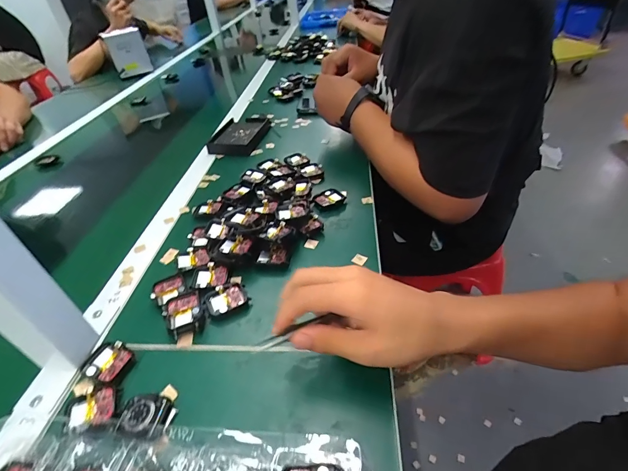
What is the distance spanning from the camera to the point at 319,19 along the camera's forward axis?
2.060 meters

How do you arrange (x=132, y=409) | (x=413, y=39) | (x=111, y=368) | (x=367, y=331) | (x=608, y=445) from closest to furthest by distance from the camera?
(x=367, y=331) → (x=132, y=409) → (x=111, y=368) → (x=608, y=445) → (x=413, y=39)

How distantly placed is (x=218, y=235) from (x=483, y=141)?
14.21 inches

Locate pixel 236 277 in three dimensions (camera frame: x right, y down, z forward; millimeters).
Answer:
(-95, 51, 421)

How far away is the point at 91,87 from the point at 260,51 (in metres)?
0.745

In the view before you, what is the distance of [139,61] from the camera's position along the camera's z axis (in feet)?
4.222

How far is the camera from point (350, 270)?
0.924 feet

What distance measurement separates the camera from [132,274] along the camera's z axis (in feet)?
1.448

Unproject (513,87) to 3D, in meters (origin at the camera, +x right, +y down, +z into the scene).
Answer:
(0.232, -0.172, 0.401)

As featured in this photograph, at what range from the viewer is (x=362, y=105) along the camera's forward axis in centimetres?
57.9

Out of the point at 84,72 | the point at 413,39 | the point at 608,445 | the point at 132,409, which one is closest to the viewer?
the point at 132,409

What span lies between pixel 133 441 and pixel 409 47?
1.816 feet

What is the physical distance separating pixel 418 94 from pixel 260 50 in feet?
4.323

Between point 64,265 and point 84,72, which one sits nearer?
point 64,265

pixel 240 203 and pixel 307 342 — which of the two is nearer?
pixel 307 342

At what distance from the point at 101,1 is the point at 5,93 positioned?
627 mm

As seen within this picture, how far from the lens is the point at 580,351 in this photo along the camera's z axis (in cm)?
33.3

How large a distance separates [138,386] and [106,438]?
0.063 meters

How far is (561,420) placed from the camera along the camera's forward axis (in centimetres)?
91.5

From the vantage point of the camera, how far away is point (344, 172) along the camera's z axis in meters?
0.617

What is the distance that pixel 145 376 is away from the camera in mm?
330

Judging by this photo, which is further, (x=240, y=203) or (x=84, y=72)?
(x=84, y=72)

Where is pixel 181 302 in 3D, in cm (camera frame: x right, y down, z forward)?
(-14.4, 7.3, 37.5)
